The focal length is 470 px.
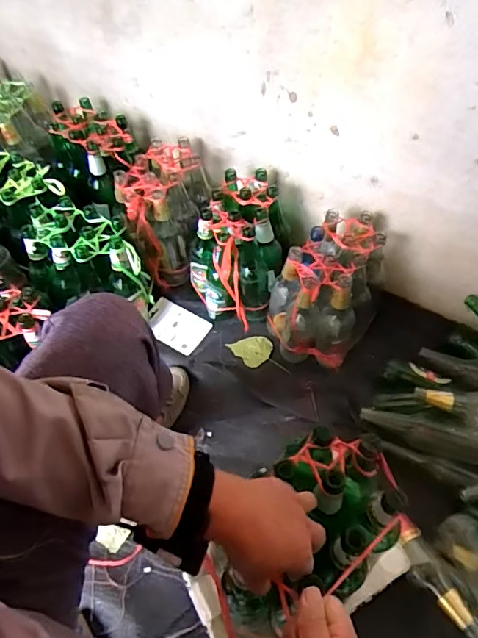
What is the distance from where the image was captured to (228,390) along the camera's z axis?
3.396ft

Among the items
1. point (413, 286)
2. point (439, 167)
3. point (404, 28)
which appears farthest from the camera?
point (413, 286)

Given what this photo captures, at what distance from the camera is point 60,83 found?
1228 mm

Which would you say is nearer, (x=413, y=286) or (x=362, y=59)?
(x=362, y=59)

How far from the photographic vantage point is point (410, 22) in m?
0.74

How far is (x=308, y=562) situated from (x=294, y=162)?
831mm

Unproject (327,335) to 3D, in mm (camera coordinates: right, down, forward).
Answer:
(191, 36, 1022)

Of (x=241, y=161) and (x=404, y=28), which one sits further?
(x=241, y=161)

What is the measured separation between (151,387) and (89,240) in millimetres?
506

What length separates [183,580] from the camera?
0.82 meters

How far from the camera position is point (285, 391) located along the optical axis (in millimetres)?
1037

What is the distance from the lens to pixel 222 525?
416 mm

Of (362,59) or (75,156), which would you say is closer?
(362,59)

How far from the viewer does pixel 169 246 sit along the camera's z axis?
1161 mm

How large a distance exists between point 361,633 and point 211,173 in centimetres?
102.6

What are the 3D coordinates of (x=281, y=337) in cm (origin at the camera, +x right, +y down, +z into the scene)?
(9.7, 4.2, 107.5)

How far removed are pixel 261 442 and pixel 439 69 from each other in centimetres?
75.0

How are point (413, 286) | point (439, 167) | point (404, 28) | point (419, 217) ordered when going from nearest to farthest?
point (404, 28), point (439, 167), point (419, 217), point (413, 286)

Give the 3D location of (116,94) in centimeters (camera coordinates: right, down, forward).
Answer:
(-30.1, -55.1, 116.4)

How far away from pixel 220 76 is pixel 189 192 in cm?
26.8

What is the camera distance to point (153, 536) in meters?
0.44

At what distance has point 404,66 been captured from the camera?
0.79 meters

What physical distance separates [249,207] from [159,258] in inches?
9.59
